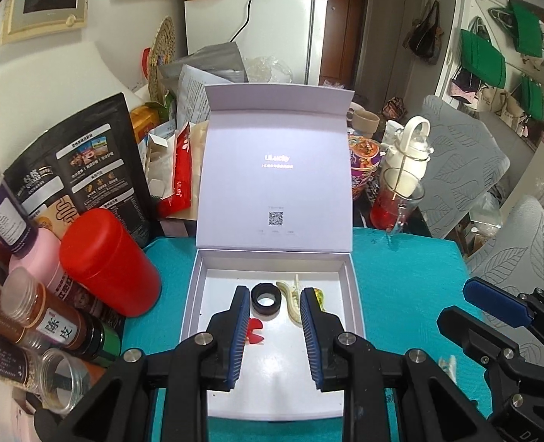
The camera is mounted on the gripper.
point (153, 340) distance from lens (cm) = 28.4
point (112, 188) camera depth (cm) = 28.1
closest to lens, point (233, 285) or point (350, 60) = point (233, 285)
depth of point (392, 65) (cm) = 214.4
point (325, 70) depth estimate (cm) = 317.0
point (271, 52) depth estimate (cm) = 72.2
